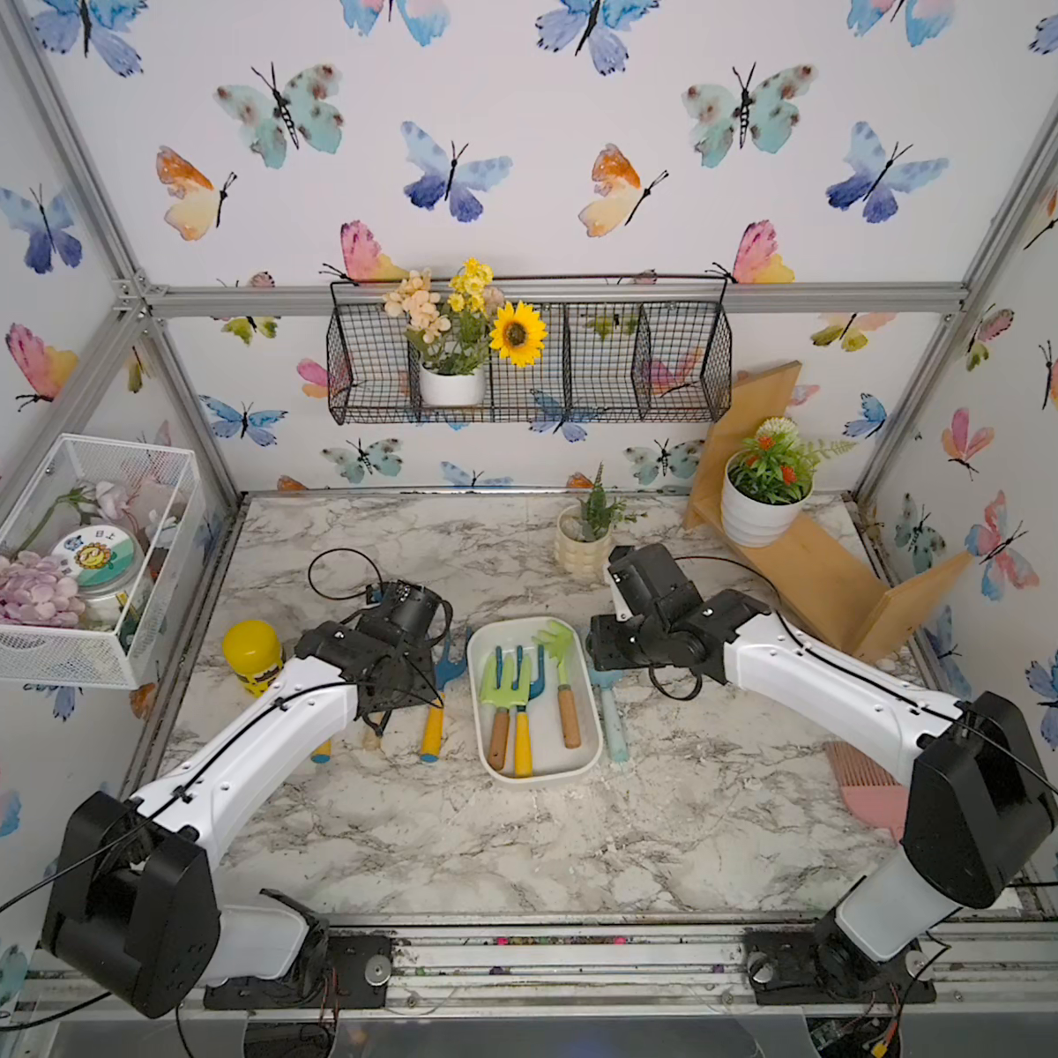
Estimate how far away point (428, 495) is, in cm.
127.2
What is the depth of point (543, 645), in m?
1.005
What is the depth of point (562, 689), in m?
0.954
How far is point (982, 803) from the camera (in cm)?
44.7
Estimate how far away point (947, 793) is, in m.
0.436
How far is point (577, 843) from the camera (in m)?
0.848
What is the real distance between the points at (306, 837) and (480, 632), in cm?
35.3
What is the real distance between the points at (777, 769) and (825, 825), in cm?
8.7
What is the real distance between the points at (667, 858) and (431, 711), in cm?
36.6
